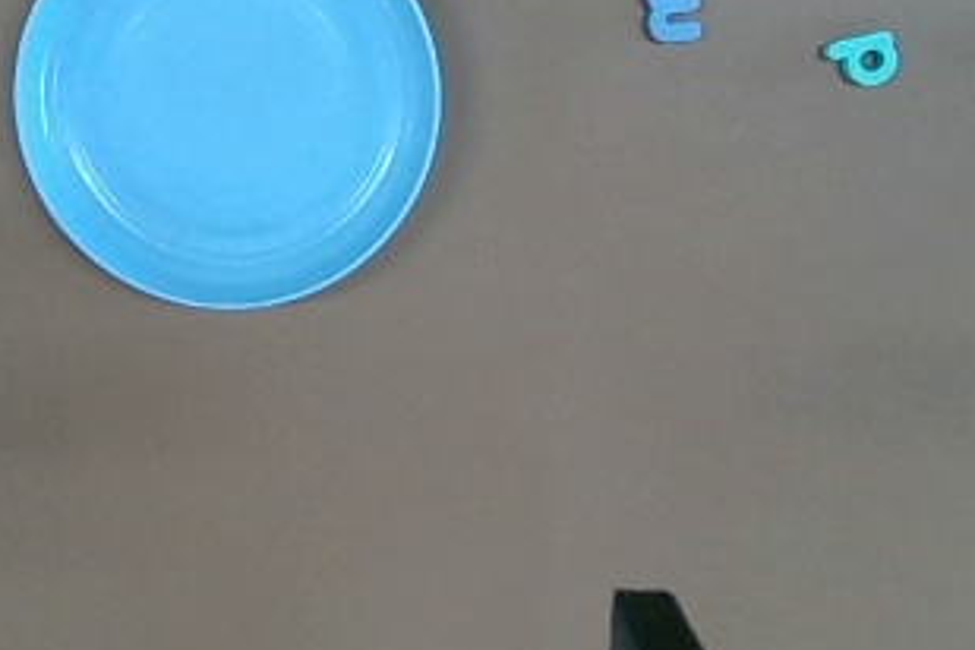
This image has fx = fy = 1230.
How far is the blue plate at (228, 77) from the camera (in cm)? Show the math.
Real size ≈ 19.9 cm
Edges: (14, 97), (440, 97)
Apparent size = 440 − 14 = 426 px
Depth = focal length × real size / apparent size = 1230 × 19.9 / 426 = 57.5 cm
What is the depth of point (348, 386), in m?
0.612
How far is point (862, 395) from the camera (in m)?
0.611
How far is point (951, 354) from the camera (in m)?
0.608
